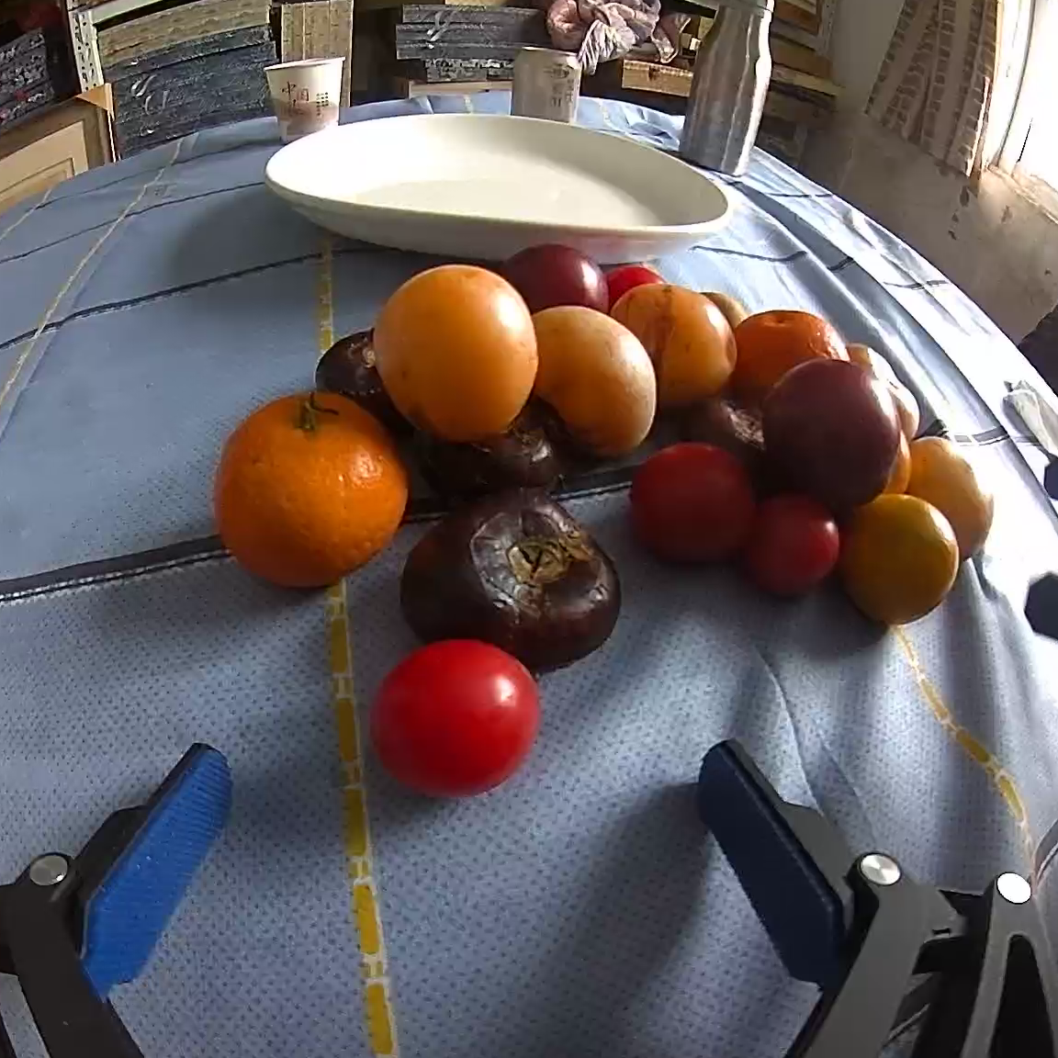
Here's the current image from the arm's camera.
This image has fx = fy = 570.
### Of the orange at pixel 310,479 and the white plate, which has the smaller depth?
The orange

### Give your best guess for how wide the red tomato at pixel 453,720 is. I need it in centimeters. Roughly is fine.
3 centimetres

### camera to the red tomato at pixel 453,720 distance pls
I need it in centimeters. Roughly is fine.
9 centimetres

### will need to grip the orange at pixel 310,479, how wide is it
I need it in centimeters. Roughly is fine.
4 centimetres

